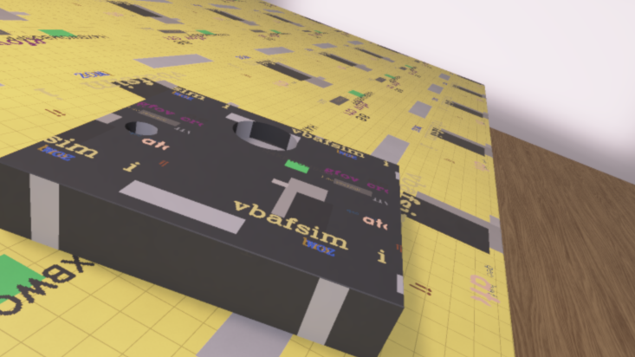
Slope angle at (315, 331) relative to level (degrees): 90
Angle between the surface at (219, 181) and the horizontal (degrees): 0
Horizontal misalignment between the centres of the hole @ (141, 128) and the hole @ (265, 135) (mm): 88
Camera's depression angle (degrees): 24
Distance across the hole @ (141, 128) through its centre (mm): 19
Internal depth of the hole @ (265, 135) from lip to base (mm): 14
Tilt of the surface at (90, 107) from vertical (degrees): 90
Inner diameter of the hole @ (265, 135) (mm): 50
